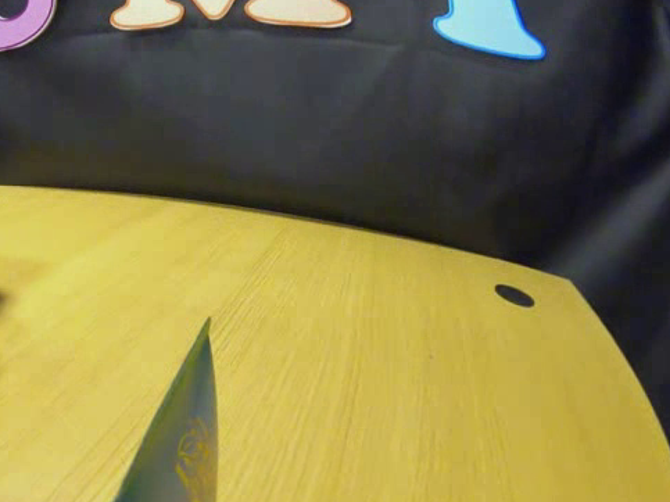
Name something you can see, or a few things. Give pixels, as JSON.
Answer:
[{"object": "pale green-white tube", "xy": [171, 481]}]

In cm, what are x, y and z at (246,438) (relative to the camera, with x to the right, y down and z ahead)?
(-5.0, 13.2, 25.1)

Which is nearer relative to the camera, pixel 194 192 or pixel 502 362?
pixel 502 362

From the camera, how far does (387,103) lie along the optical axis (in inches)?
25.60

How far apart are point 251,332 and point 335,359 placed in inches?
3.05

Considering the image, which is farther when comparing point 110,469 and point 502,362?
point 502,362

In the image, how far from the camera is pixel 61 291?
1.243 feet

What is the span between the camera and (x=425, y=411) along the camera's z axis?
12.39 inches

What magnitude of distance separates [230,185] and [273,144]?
4.12 inches

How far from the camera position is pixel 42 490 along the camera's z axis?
0.168m

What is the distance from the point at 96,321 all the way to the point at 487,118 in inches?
25.02

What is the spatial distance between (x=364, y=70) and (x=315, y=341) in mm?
482

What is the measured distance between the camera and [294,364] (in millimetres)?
340

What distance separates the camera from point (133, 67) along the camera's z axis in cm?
62.6

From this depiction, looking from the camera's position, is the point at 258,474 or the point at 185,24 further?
the point at 185,24

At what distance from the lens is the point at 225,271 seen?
1.580 feet

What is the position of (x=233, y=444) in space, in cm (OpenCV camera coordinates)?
(-5.7, 13.4, 24.4)

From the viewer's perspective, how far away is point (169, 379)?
290 millimetres
